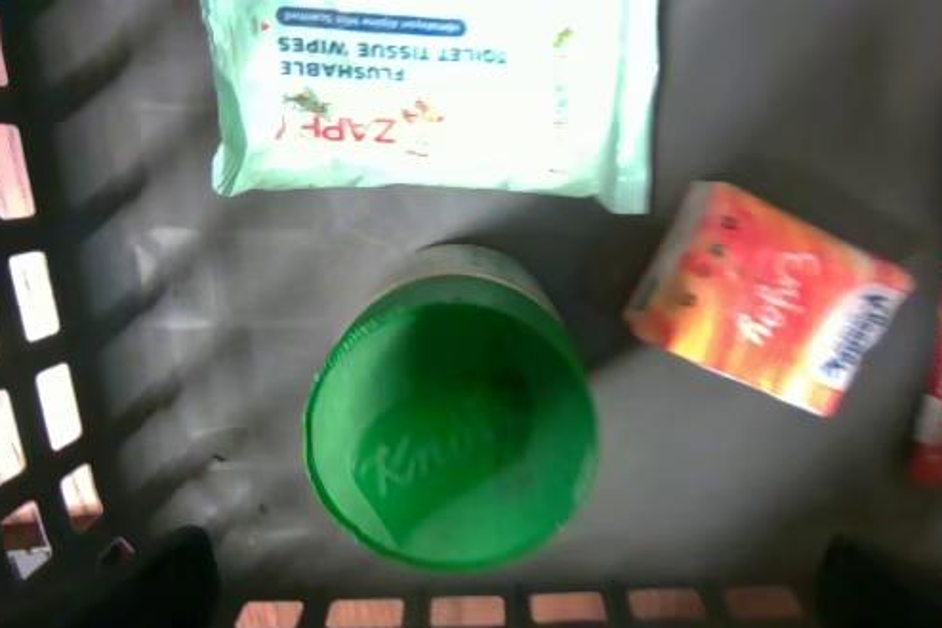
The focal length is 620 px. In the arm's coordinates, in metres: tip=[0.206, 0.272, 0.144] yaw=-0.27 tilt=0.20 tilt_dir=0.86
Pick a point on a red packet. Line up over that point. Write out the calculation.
Red packet: pixel (767, 302)
Going straight down, the gripper lands at: (492, 452)
Error right in the picture ≈ 0.087 m
Error up in the picture ≈ 0.020 m
Picture right, in the arm's axes = (cos(yaw), sin(yaw)) = (cos(-0.27), sin(-0.27)) = (0.964, -0.267)
Picture up, in the arm's axes = (-sin(yaw), cos(yaw)) = (0.267, 0.964)
Move = error right × picture right + error up × picture up = 0.087 × (0.964, -0.267) + 0.020 × (0.267, 0.964) = (0.089, -0.004) m
Target = tip + move = (0.206, 0.272) + (0.089, -0.004) = (0.295, 0.268) m
Distance to move = √(0.089² + (-0.004)²) = 0.089 m
Already lined up (within 0.02 m)? 0.089 ≥ 0.02, so no
